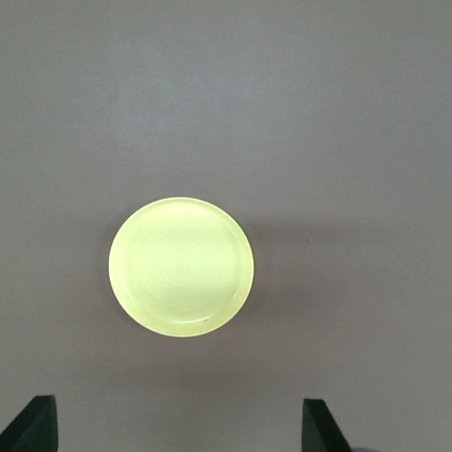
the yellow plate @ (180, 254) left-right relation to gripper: left
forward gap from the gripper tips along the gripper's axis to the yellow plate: 37.9 centimetres
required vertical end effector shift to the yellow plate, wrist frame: up by 1.8 centimetres
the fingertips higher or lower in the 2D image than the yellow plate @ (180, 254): lower
